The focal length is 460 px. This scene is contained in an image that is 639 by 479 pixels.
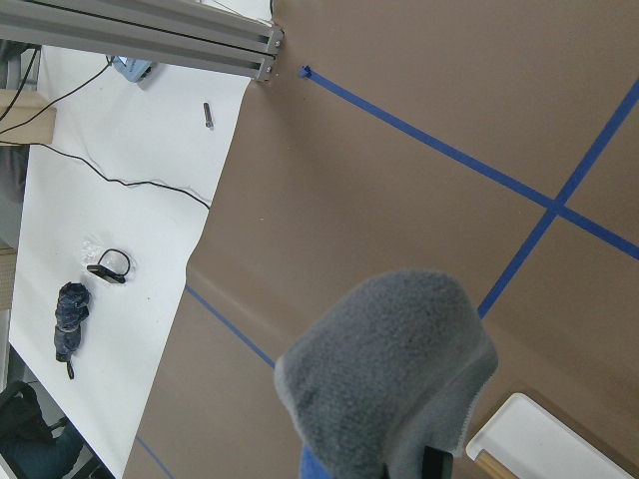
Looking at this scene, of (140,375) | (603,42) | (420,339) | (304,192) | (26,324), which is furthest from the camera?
(26,324)

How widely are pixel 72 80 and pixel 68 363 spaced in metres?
0.736

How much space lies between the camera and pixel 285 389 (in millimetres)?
150

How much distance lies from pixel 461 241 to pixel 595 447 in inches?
9.69

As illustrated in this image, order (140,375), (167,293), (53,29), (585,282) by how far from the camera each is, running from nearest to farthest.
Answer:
(53,29)
(585,282)
(167,293)
(140,375)

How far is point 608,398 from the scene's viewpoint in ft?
1.482

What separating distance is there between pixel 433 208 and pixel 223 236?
333mm

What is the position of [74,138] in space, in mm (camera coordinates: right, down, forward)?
(-561, -228, 1050)

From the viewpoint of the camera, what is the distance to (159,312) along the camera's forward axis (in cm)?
99.3

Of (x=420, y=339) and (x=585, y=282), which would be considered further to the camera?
(x=585, y=282)

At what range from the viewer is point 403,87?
0.507m

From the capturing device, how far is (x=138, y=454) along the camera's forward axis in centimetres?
95.2

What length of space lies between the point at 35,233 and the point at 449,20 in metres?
1.195

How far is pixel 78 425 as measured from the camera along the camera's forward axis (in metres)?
1.298

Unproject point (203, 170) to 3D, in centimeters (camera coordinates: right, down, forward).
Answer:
(-21.4, -12.4, 84.2)

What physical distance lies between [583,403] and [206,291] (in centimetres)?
53.5

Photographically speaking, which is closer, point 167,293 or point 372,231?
point 372,231

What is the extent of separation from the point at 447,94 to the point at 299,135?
0.195 metres

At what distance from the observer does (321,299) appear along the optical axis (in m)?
0.621

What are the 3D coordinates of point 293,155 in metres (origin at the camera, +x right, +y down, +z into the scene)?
(-0.036, -0.108, 0.603)

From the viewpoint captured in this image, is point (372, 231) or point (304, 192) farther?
point (304, 192)

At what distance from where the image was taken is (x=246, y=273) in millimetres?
689

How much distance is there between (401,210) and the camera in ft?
1.755
